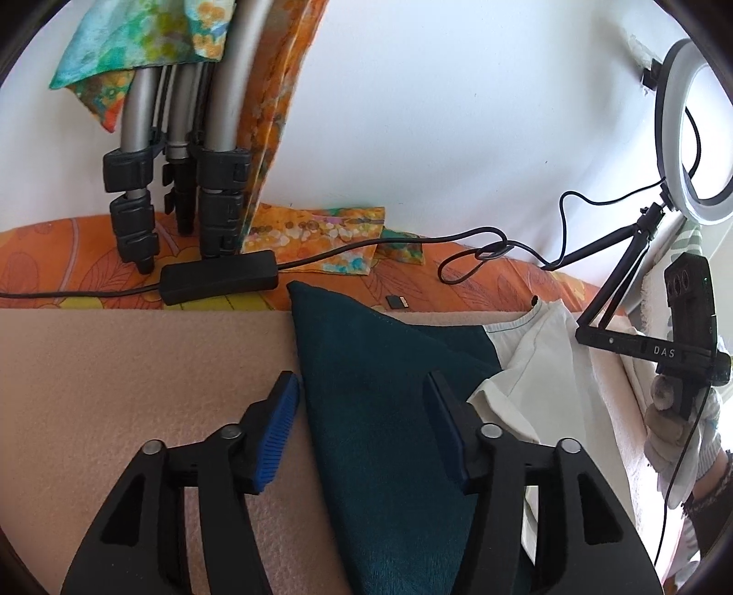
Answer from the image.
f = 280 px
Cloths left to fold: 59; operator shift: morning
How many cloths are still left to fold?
There are 59 cloths left to fold.
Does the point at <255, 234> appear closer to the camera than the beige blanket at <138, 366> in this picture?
no
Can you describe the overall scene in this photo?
A dark teal cloth and a white cloth lie on a beige fabric surface, with an orange patterned fabric along the back near a white wall. Metal legs draped with floral fabric stand at the upper left, and a black cable with an inline box runs across the back. At the right, a gloved hand holds a black device, and a ring-shaped light sits above it.
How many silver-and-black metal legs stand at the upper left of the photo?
Three legs
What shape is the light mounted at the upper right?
It is shaped like a round ring with an open centre.
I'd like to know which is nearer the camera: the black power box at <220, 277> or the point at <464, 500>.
the point at <464, 500>
